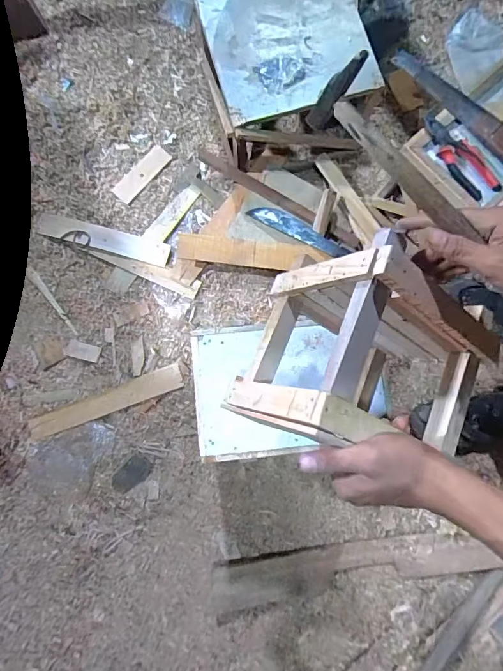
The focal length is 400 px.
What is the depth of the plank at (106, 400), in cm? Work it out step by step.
Edges: (29, 433), (183, 374)
Actual size ≈ 35.7 cm
Size in the image = sqrt((183 - 29)^2 + (433 - 374)^2) = 165 px
Distance from the camera = focal length * actual size / size in the image = 400 * 35.7 / 165 = 86.5 cm
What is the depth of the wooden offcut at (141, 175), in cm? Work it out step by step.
Edges: (164, 150), (117, 199)
Actual size ≈ 16.7 cm
Size in the image = sqrt((164 - 117)^2 + (199 - 150)^2) = 68 px
Distance from the camera = focal length * actual size / size in the image = 400 * 16.7 / 68 = 98.2 cm
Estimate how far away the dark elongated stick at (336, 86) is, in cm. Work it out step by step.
Edges: (364, 50), (310, 130)
Actual size ≈ 8.3 cm
Size in the image = sqrt((364 - 310)^2 + (130 - 50)^2) = 97 px
Distance from the camera = focal length * actual size / size in the image = 400 * 8.3 / 97 = 34.2 cm
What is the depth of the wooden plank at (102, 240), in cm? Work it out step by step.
Edges: (34, 222), (169, 257)
Actual size ≈ 33.0 cm
Size in the image = sqrt((169 - 34)^2 + (257 - 222)^2) = 139 px
Distance from the camera = focal length * actual size / size in the image = 400 * 33.0 / 139 = 95.0 cm
